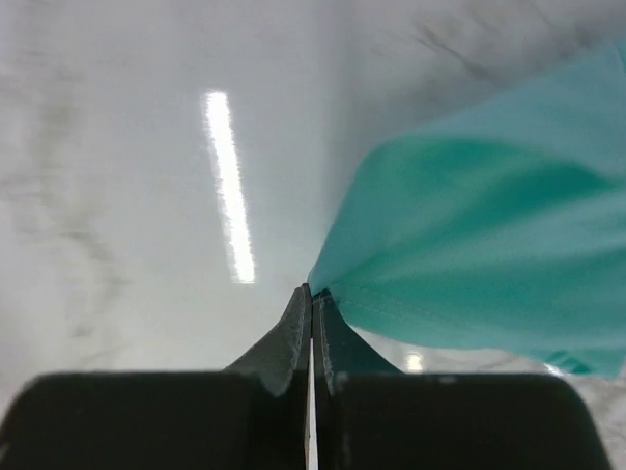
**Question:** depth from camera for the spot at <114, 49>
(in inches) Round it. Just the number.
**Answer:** 6

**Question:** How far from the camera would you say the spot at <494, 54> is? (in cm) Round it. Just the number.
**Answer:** 15

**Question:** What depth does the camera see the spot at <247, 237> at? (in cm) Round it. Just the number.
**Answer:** 19

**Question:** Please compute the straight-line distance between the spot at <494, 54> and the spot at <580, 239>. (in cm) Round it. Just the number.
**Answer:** 9

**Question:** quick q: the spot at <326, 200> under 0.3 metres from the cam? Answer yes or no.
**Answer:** Yes

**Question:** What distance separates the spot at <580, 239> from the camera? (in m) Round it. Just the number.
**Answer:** 0.17

